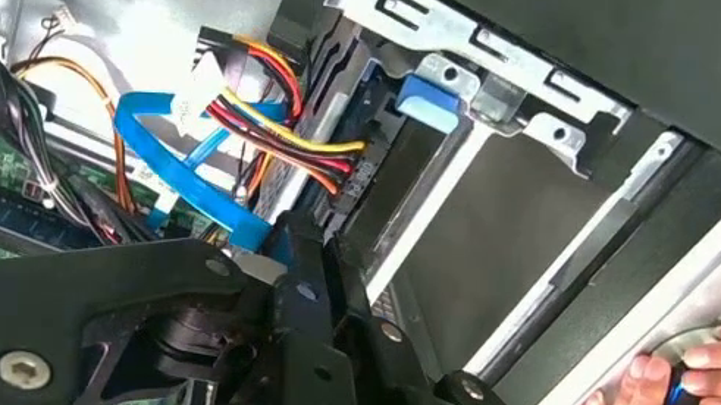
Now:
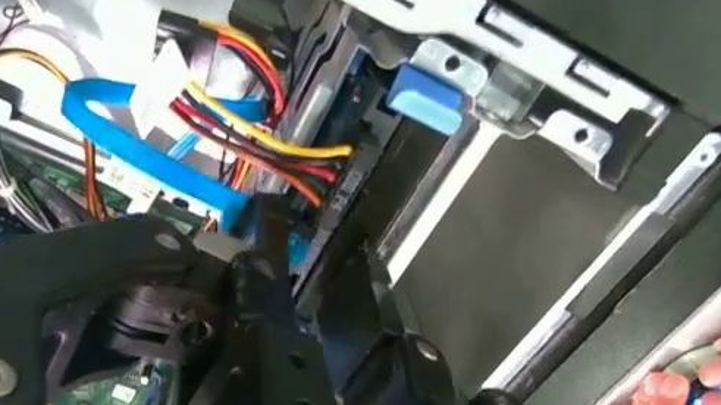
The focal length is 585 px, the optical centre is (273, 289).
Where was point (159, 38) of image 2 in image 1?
[198, 51]
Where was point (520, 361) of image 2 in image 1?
[510, 330]
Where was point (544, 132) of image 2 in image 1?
[528, 131]
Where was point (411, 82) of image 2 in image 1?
[416, 90]
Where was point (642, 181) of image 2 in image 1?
[611, 172]
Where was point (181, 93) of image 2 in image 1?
[217, 97]
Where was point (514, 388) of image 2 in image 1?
[505, 353]
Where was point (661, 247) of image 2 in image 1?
[628, 228]
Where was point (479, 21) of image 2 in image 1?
[472, 40]
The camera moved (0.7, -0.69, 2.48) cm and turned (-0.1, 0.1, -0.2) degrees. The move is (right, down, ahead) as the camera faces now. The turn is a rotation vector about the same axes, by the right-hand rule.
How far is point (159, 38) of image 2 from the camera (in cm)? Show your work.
Match in image 1: (198, 51)
Lens distortion: small
Without the rotation = (198, 51) rotated by (0.1, -0.1, 0.2) degrees = (198, 49)
Parallax in x = 198 - 159 = 39 px
Pixels from centre = 198 - 273 = -75 px
Depth = (focal length * move right - pixels from centre * move ahead) / parallax = (585 * 0.7 - (-75) * 2.48) / 39 = (409.5 - (-186)) / 39 = 595.5 / 39 = 15.3 cm
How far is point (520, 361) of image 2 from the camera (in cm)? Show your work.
Match in image 1: (510, 330)
Lens distortion: small
Without the rotation = (510, 330) rotated by (0.1, -0.1, 0.2) degrees = (509, 330)
Parallax in y = 330 - 361 = -31 px
Pixels from centre = 330 - 289 = 41 px
Depth = (focal length * move down - pixels from centre * move ahead) / parallax = (585 * (-0.69) - 41 * 2.48) / (-31) = (-403.65 - 101.68) / (-31) = -505.33 / (-31) = 16.3 cm
